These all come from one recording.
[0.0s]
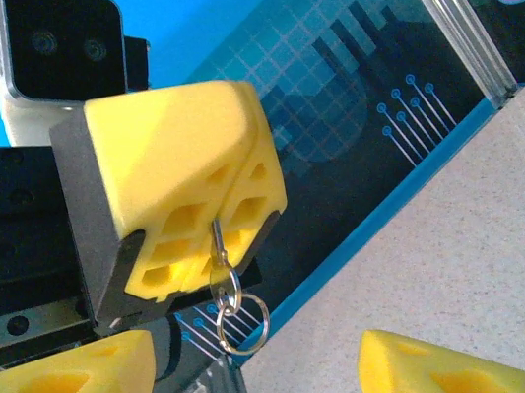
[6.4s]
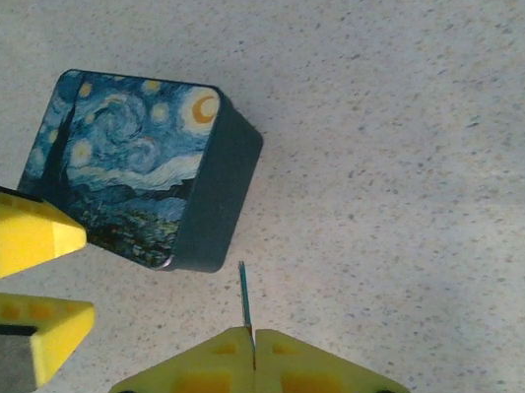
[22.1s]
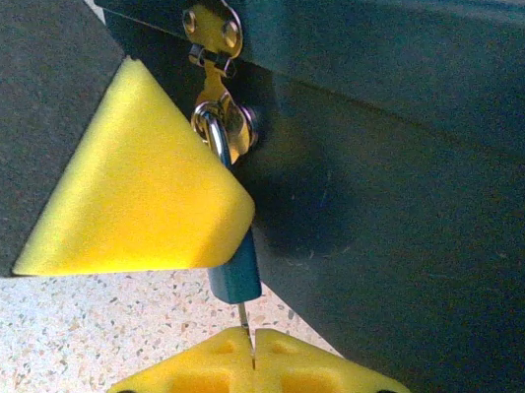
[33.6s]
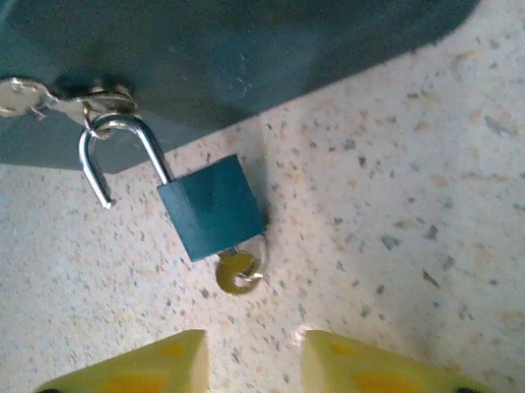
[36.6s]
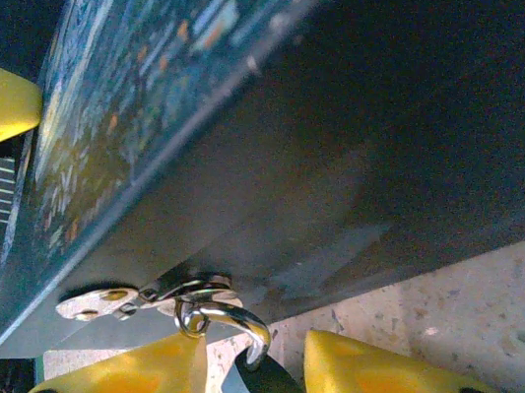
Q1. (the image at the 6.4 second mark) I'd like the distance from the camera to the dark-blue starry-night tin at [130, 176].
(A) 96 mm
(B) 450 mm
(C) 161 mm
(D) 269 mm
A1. D

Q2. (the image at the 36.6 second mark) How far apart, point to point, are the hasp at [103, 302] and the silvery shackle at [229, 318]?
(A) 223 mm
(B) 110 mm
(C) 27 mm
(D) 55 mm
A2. C

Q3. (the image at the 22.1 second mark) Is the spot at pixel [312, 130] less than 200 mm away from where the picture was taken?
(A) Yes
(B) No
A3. A

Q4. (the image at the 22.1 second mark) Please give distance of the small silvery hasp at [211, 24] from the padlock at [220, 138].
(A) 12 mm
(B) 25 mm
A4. B

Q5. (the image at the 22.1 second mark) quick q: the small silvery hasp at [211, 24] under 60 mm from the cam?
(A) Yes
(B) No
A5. B

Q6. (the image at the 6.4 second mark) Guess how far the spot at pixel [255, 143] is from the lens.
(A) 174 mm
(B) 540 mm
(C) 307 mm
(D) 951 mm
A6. C

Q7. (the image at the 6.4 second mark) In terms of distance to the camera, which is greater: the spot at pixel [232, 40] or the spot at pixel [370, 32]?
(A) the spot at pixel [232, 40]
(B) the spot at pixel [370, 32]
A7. A

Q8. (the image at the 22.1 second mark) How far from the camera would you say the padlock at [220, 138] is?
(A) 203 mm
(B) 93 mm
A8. B

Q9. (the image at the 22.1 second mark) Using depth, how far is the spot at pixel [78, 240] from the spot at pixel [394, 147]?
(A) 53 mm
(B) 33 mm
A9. A

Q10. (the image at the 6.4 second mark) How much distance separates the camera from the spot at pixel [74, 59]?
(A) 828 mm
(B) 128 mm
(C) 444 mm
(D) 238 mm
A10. C

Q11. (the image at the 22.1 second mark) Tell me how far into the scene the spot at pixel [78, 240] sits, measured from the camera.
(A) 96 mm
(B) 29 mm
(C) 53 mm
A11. C

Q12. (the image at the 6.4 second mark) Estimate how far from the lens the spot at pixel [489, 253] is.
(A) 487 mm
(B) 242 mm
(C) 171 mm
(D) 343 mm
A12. B

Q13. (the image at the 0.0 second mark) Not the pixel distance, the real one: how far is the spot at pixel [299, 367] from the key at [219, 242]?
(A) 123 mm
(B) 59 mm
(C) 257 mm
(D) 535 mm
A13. D

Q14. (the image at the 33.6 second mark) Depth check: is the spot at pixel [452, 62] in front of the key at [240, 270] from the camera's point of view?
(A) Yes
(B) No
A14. A

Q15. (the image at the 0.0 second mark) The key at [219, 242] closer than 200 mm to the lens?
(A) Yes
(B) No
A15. A

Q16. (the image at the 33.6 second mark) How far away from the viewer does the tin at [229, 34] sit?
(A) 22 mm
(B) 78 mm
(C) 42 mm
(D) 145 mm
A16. B

